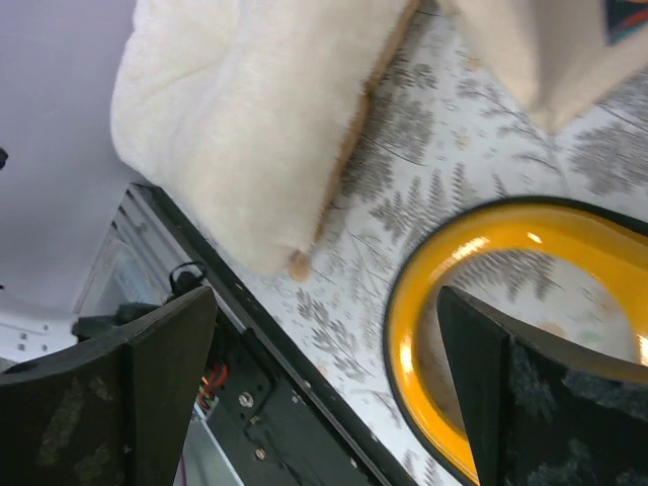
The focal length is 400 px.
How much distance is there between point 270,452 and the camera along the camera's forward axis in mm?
391

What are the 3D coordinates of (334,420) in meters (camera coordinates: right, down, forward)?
(0.006, 0.158, 0.360)

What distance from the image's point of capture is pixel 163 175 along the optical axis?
404 mm

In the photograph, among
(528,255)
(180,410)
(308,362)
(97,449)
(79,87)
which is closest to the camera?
(97,449)

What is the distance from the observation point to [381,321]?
34.3cm

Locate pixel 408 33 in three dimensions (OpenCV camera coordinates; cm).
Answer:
(7.3, -19.4, 35.8)

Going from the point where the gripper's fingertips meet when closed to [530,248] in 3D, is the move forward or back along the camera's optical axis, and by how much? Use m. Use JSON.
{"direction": "forward", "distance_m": 0.097}

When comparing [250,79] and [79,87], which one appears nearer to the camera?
[250,79]

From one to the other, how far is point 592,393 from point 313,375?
33.9cm

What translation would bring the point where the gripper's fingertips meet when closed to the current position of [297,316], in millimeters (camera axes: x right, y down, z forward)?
(-29, 49, 246)

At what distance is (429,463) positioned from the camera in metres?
0.305

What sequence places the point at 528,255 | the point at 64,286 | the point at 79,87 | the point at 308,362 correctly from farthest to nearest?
1. the point at 64,286
2. the point at 79,87
3. the point at 308,362
4. the point at 528,255

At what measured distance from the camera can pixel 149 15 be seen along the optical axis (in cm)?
41.3

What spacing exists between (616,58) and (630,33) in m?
0.014

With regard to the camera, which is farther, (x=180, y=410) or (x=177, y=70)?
(x=177, y=70)

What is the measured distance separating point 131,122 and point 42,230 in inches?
9.89

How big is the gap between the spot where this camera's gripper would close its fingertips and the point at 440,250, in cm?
15.3

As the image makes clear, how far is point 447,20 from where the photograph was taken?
13.32 inches

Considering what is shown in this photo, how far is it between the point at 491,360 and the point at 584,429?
0.037 meters

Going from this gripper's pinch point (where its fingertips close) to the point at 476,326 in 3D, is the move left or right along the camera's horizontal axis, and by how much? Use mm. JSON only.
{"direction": "right", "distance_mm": 44}

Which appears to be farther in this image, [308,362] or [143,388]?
[308,362]

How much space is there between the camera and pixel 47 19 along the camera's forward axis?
431 millimetres

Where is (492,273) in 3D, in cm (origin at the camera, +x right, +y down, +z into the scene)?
(12.2, 2.0, 29.4)

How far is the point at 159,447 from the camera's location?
10.2 cm

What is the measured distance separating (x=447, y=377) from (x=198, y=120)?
28.8 cm

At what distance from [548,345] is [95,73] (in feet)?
1.893

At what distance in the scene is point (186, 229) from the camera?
0.530 meters
